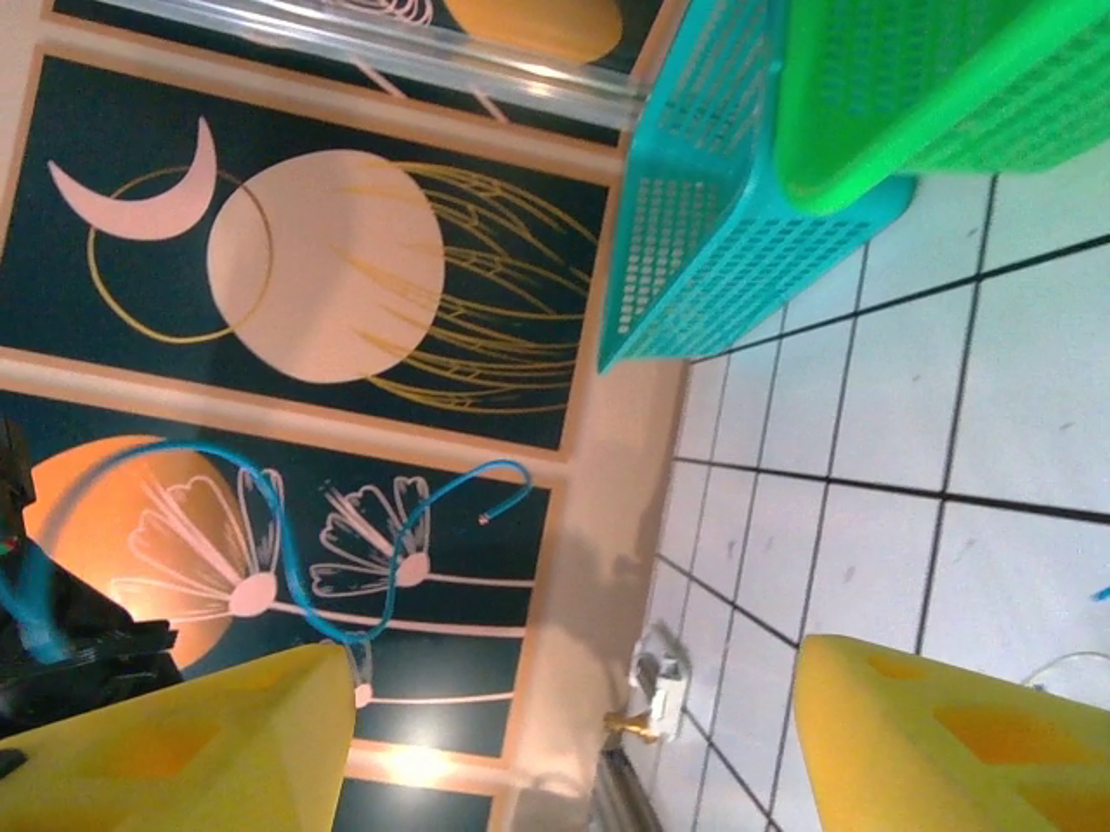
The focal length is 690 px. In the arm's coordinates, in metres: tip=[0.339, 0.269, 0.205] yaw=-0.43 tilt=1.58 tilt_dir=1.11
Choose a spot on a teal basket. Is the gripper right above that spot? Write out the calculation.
Teal basket: at (715, 250)
Where the gripper would land: right of the image
Error right in the image ~ 0.018 m (measured parallel to the ground, though from here the point appears left of the landing spot)
Error up in the image ~ 0.331 m
Image right, in the arm's axes = (cos(yaw), sin(yaw)) = (cos(-0.43), sin(-0.43)) = (0.909, -0.417)
Image up, in the arm's axes = (-sin(yaw), cos(yaw)) = (0.417, 0.909)
Move = error right * image right + error up * image up = 0.018 * (0.909, -0.417) + 0.331 * (0.417, 0.909) = (0.154, 0.293) m
New position = tip + move = (0.339, 0.269) + (0.154, 0.293) = (0.493, 0.562) m
Distance to move = sqrt(0.154**2 + 0.293**2) = 0.331 m
Lined up (within 0.02 m)? 0.331 >= 0.02, so no
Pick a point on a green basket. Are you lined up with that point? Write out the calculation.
Green basket: at (895, 85)
Where the gripper would land: right of the image
Error right in the image ~ 0.115 m (measured parallel to the ground, though from here the point appears left of the landing spot)
Error up in the image ~ 0.272 m
Image right, in the arm's axes = (cos(yaw), sin(yaw)) = (cos(-0.43), sin(-0.43)) = (0.909, -0.417)
Image up, in the arm's axes = (-sin(yaw), cos(yaw)) = (0.417, 0.909)
Move = error right * image right + error up * image up = 0.115 * (0.909, -0.417) + 0.272 * (0.417, 0.909) = (0.218, 0.199) m
New position = tip + move = (0.339, 0.269) + (0.218, 0.199) = (0.557, 0.468) m
Distance to move = sqrt(0.218**2 + 0.199**2) = 0.295 m
Lined up (within 0.02 m)? 0.295 >= 0.02, so no
